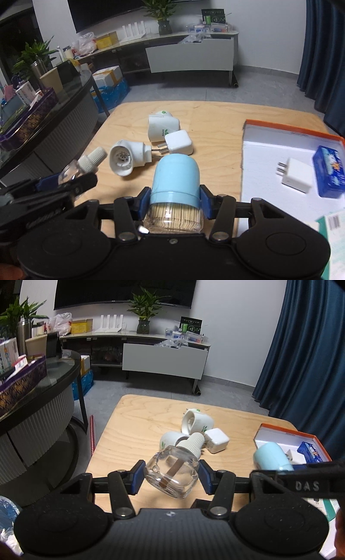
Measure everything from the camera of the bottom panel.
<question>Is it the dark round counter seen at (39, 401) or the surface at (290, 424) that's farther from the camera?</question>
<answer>The surface at (290, 424).</answer>
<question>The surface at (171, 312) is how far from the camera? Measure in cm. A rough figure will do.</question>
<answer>About 122 cm.</answer>
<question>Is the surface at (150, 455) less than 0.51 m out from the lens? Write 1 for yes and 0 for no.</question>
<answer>1</answer>
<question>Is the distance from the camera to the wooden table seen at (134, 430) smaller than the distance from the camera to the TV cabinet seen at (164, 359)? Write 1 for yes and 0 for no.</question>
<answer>1</answer>
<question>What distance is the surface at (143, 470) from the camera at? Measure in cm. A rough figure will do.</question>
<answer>About 13 cm.</answer>
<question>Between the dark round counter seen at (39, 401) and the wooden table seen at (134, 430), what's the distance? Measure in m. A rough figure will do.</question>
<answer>About 0.24 m.</answer>
